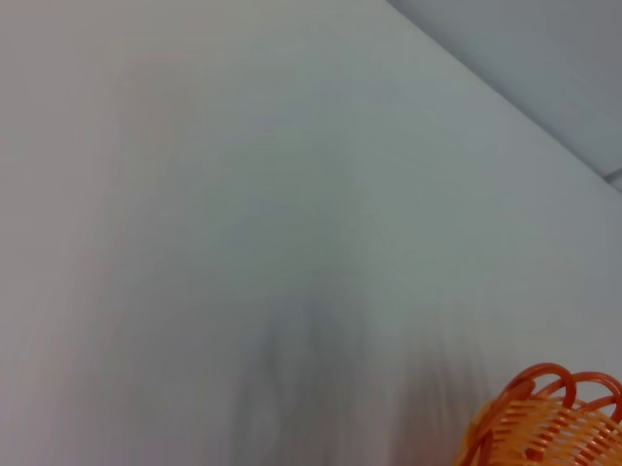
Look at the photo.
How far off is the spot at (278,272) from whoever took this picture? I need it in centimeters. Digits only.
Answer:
21
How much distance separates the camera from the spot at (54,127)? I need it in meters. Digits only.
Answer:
0.18
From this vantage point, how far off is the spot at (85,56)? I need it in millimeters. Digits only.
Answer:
200
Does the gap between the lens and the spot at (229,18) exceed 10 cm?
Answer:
yep
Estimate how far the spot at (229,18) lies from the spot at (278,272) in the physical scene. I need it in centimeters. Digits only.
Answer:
12
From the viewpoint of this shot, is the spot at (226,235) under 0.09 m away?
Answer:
nope
